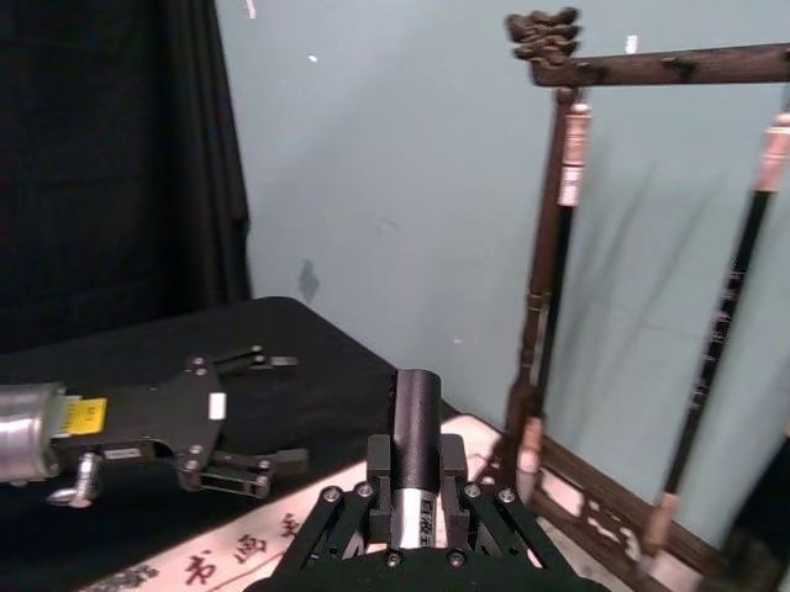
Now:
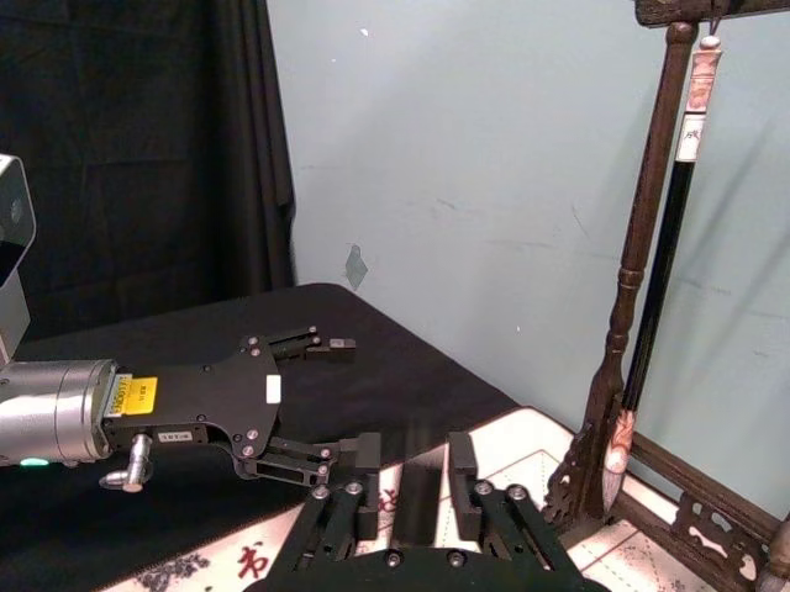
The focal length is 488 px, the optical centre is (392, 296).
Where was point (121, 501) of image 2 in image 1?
[71, 517]
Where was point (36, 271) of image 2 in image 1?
out of view
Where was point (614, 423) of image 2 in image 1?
[524, 429]
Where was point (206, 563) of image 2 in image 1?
[155, 573]
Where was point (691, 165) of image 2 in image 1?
[571, 209]
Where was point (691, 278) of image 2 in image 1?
[601, 296]
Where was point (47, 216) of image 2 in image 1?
out of view
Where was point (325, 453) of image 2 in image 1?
[264, 464]
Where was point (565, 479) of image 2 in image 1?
[487, 479]
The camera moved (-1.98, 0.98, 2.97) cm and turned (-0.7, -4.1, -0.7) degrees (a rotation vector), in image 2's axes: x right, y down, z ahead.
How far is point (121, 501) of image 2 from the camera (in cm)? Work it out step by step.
Match in image 1: (71, 517)
Lens distortion: small
With the camera's turn undone = (71, 517) rotated by (0.7, 4.1, 0.7) degrees = (118, 497)
Parallax in y = 497 - 501 = -4 px, too small to triangulate
Estimated depth ≈ 36.9 cm
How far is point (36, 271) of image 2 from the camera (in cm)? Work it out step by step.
Match in image 1: out of view, so can't triangulate
Estimated depth ≈ 72.9 cm
